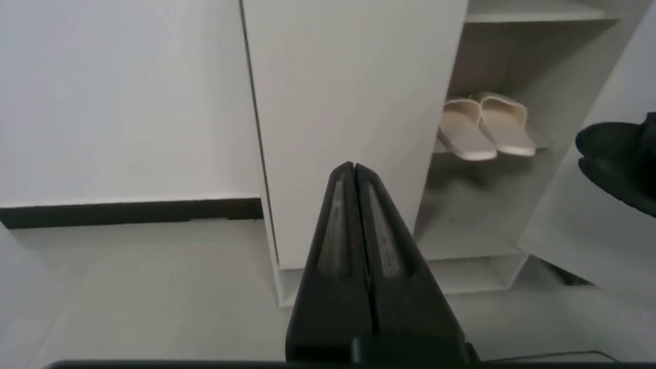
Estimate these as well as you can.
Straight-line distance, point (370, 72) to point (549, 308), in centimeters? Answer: 70.1 centimeters
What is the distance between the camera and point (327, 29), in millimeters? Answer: 412 millimeters
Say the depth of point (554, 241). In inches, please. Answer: 25.5 inches
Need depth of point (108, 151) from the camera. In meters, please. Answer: 0.784 meters
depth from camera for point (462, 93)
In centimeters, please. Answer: 76.9 centimeters
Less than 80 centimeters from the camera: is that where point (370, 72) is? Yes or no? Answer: yes
